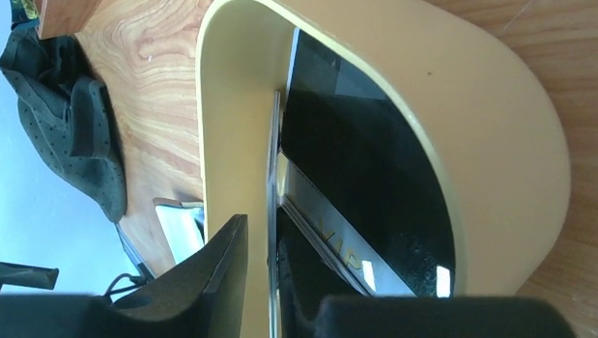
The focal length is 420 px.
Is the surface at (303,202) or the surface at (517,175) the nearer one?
surface at (517,175)
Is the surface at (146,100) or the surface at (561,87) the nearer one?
surface at (561,87)
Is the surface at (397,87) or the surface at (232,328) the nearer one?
surface at (397,87)
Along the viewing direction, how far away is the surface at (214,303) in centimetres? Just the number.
8.3
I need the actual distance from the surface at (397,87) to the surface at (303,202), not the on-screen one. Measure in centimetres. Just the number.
10.6
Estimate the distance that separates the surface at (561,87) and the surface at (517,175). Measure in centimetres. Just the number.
2.7
